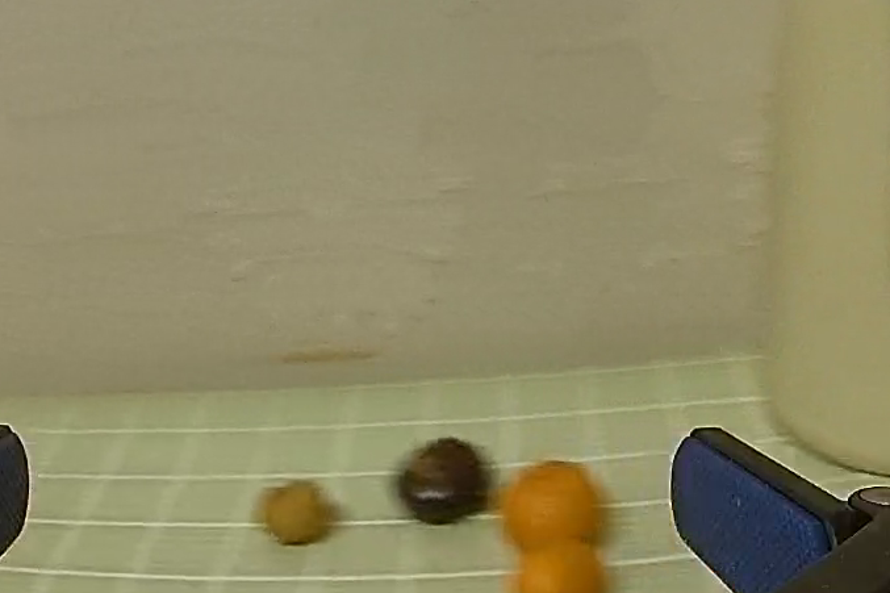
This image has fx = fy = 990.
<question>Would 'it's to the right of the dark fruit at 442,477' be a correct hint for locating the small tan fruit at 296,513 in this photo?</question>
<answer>no</answer>
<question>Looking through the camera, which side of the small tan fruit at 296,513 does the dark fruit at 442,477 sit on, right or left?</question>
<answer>right</answer>
